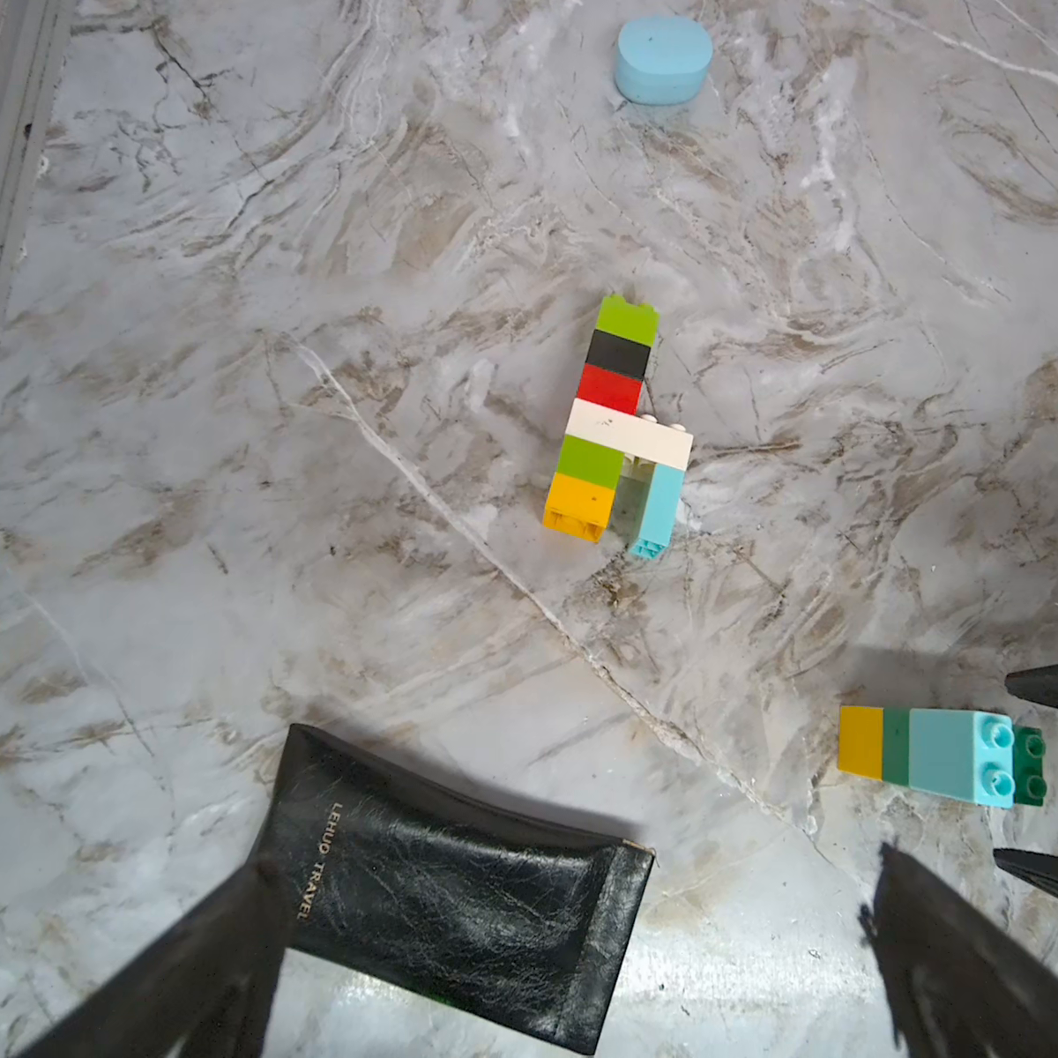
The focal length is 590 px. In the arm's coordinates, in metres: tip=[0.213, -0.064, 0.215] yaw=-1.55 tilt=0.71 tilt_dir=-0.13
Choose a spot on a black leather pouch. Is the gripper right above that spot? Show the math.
Black leather pouch: at (479, 905)
Going straight down, the gripper lands at: (524, 761)
Gap right in the image ≈ -0.020 m
Gap up in the image ≈ -0.057 m
Image right, in the arm's axes = (cos(yaw), sin(yaw)) = (cos(-1.55), sin(-1.55)) = (0.021, -1.000)
Image up, in the arm's axes = (-sin(yaw), cos(yaw)) = (1.000, 0.021)
Move = gap right × image right + gap up × image up = -0.020 × (0.021, -1.000) + (-0.057) × (1.000, 0.021) = (-0.057, 0.019) m
New position = tip + move = (0.213, -0.064) + (-0.057, 0.019) = (0.156, -0.045) m
Length of the move = √((-0.057)² + 0.019²) = 0.060 m
Lined up (within 0.02 m)? 0.060 ≥ 0.02, so no
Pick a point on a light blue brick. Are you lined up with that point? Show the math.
Light blue brick: at (961, 743)
Going straight down, the gripper lands at: (524, 761)
Gap right in the image ≈ 0.176 m
Gap up in the image ≈ 0.010 m
Image right, in the arm's axes = (cos(yaw), sin(yaw)) = (cos(-1.55), sin(-1.55)) = (0.021, -1.000)
Image up, in the arm's axes = (-sin(yaw), cos(yaw)) = (1.000, 0.021)
Move = gap right × image right + gap up × image up = 0.176 × (0.021, -1.000) + 0.010 × (1.000, 0.021) = (0.014, -0.176) m
New position = tip + move = (0.213, -0.064) + (0.014, -0.176) = (0.227, -0.240) m
Length of the move = √(0.014² + (-0.176)²) = 0.177 m
Lined up (within 0.02 m)? 0.177 ≥ 0.02, so no
